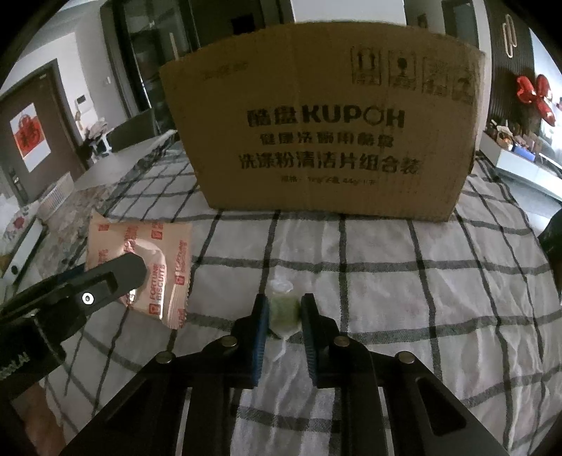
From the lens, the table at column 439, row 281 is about 12.3 centimeters away.
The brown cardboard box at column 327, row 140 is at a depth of 13.0 centimeters.
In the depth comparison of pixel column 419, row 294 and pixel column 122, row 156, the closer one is pixel column 419, row 294.
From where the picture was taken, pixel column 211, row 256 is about 17.2 centimeters away.
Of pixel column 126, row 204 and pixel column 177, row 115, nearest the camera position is pixel column 177, row 115.
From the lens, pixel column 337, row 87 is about 10.0 centimeters away.
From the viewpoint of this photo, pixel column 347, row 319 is 12.1 centimeters away.
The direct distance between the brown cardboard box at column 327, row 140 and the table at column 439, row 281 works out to 12.5 centimeters.
